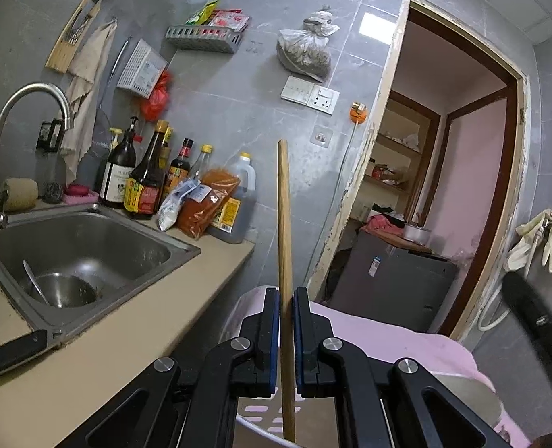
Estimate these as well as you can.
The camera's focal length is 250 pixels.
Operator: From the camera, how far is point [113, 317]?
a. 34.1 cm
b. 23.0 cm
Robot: b. 23.0 cm
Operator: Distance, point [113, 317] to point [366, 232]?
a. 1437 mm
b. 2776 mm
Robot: a. 1437 mm
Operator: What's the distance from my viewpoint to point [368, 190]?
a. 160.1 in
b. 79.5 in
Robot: b. 79.5 in
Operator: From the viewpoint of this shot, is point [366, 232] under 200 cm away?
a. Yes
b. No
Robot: a. Yes
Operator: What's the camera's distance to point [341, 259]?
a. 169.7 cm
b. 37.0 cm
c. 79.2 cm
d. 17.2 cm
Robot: a. 169.7 cm
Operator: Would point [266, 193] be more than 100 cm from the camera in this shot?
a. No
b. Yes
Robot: a. No
